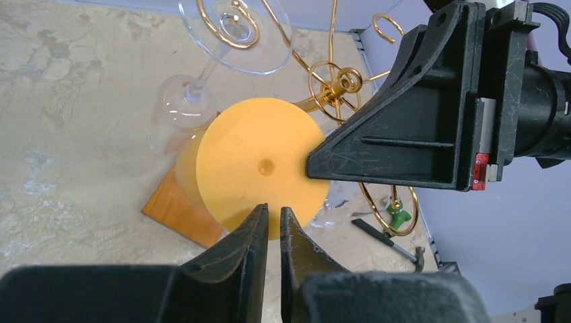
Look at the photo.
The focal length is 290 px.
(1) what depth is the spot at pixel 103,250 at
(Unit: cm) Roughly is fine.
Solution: approximately 39 cm
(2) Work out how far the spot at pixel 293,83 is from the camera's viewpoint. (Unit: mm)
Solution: approximately 667 mm
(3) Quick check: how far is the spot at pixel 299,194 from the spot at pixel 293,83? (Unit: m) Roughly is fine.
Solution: approximately 0.55 m
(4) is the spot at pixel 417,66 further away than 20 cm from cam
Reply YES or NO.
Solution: NO
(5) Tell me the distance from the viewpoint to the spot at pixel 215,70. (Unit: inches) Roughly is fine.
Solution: approximately 22 in
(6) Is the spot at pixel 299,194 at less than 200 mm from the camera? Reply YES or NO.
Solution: YES
